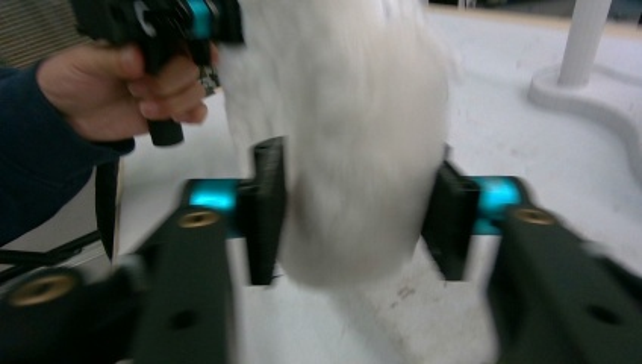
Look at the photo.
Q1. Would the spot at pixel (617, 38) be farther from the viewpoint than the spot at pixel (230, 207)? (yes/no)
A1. yes

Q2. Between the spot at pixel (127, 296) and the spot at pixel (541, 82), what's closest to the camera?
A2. the spot at pixel (127, 296)

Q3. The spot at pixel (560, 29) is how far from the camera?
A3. ~37.0 cm

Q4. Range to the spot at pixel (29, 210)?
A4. ~27.6 cm

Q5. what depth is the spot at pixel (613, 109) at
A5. ~22.7 cm

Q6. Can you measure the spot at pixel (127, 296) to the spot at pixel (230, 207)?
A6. ~3.1 cm

